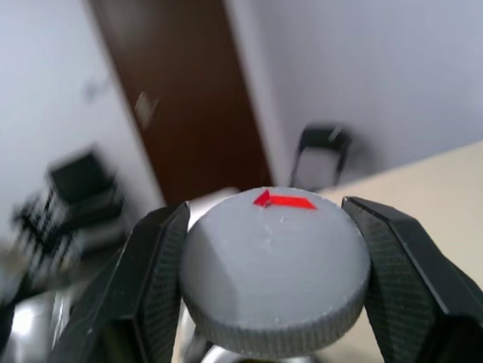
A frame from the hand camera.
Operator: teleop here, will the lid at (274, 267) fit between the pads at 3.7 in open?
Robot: yes
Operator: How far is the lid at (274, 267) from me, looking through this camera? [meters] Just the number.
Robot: 0.080
